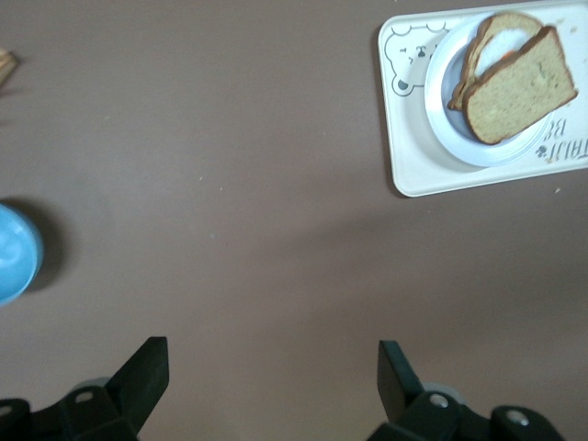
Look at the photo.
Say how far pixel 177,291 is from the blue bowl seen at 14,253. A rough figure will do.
about 22 centimetres

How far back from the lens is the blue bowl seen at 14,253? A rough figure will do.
about 48 centimetres

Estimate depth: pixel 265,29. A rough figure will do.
about 50 centimetres

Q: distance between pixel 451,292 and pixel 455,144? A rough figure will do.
about 24 centimetres

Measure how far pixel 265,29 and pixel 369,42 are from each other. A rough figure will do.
about 15 centimetres

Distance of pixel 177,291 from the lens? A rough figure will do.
about 53 centimetres

